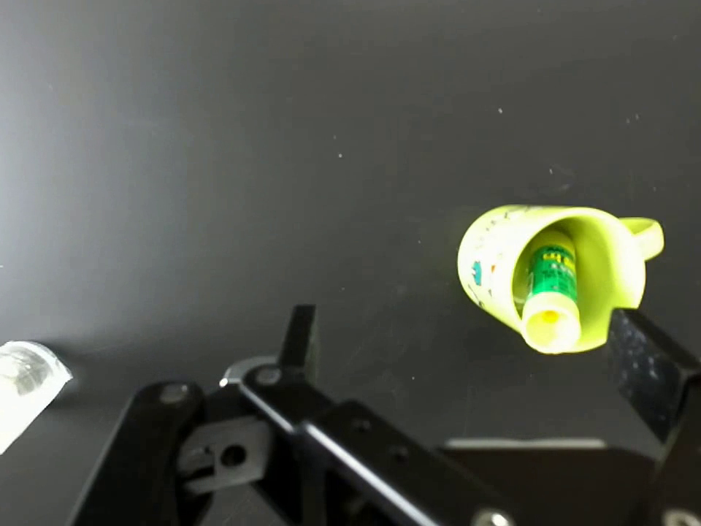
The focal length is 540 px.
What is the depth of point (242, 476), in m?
0.116
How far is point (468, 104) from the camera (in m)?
0.384
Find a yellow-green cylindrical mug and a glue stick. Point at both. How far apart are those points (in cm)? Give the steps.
Yellow-green cylindrical mug: at (620, 242), depth ≈ 31.9 cm
Glue stick: at (552, 313), depth ≈ 30.2 cm
Gap across the image ≈ 6.2 cm
Depth gap = 31.9 − 30.2 = 1.7 cm
Total distance = √(gap across the image² + depth gap²) = √(6.2² + 1.7²) = 6.4 cm
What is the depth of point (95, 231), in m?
0.362
